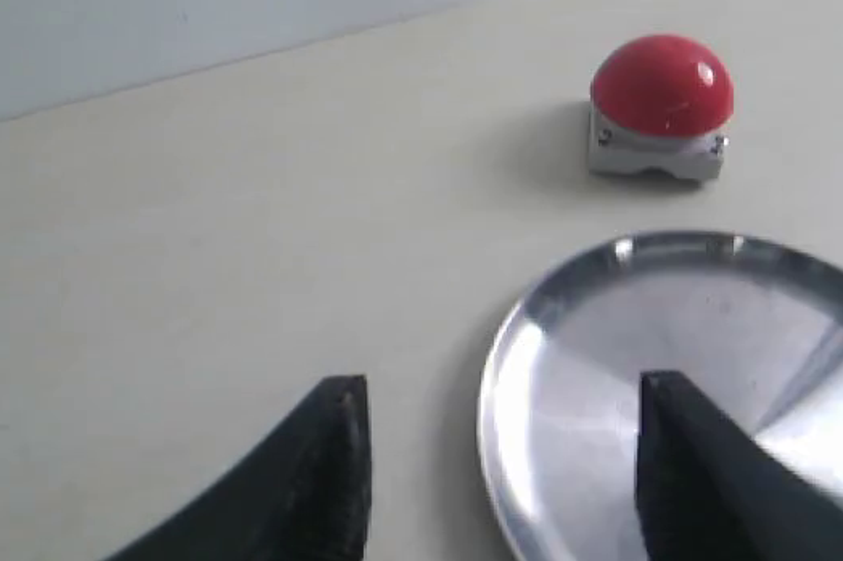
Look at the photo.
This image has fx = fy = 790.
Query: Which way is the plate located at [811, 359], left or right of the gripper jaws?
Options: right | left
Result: right
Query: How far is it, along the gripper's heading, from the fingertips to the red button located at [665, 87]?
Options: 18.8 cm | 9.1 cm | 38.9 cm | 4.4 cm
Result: 38.9 cm
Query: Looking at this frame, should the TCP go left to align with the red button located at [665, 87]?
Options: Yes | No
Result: No
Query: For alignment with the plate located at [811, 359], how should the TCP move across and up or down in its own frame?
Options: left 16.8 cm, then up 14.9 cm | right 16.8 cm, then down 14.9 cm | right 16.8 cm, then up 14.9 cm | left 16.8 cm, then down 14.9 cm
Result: right 16.8 cm, then down 14.9 cm
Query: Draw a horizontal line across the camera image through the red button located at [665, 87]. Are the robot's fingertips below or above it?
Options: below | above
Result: below
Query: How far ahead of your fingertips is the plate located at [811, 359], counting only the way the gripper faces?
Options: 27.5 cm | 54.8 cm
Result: 27.5 cm
